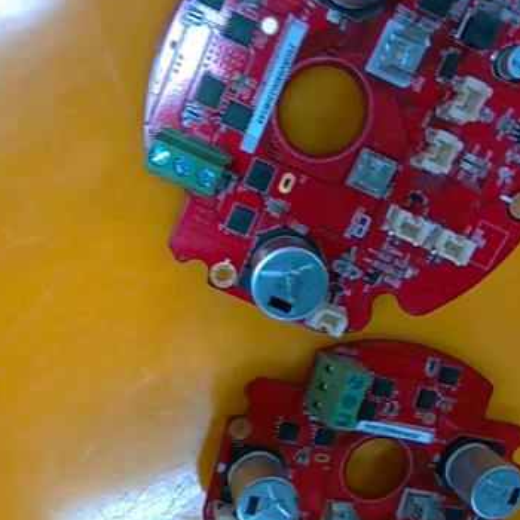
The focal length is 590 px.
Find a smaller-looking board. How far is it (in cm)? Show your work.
Position in the image: (309, 489)
Opposite edges: (206, 505), (511, 455)
Apparent size = sqrt((511 - 206)^2 + (505 - 455)^2) = 309 px
Physical size ≈ 9.1 cm
Distance = focal length * physical size / apparent size = 590 * 9.1 / 309 = 17.4 cm
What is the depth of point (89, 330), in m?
0.149
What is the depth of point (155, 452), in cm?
16.6
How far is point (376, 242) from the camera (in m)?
0.134
